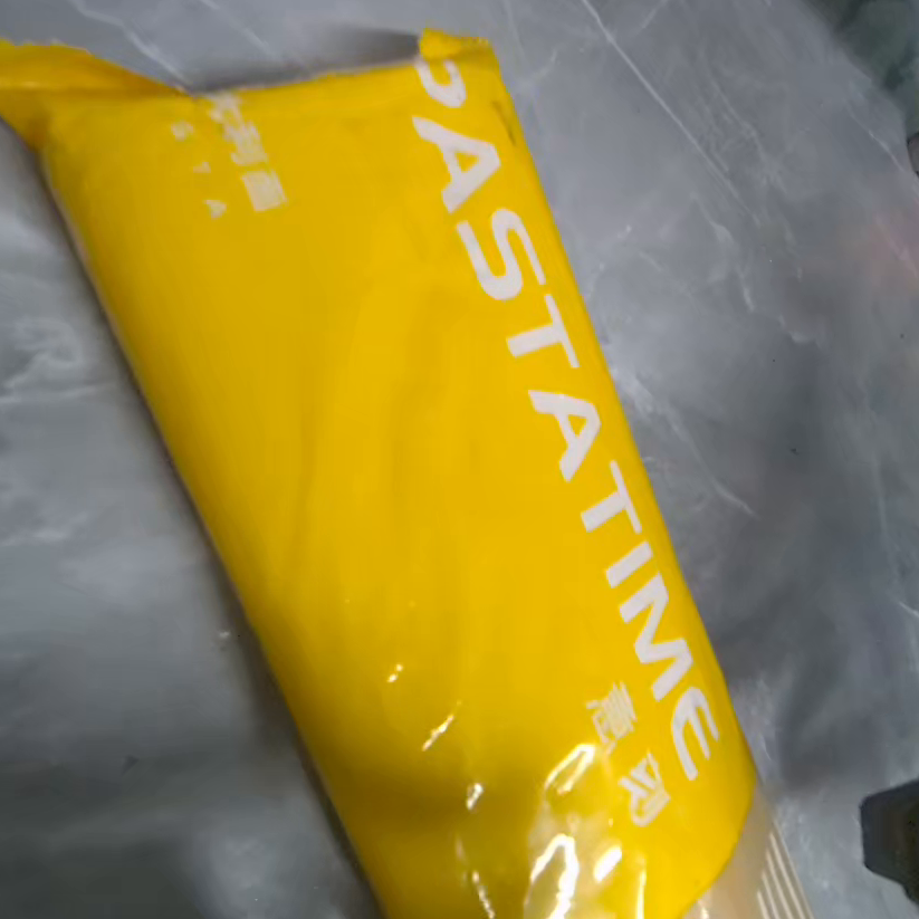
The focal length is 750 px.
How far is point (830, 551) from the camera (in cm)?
23.5
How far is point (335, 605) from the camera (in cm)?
10.9
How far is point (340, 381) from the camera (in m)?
0.112
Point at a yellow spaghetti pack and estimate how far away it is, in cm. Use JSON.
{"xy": [316, 237], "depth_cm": 11.2}
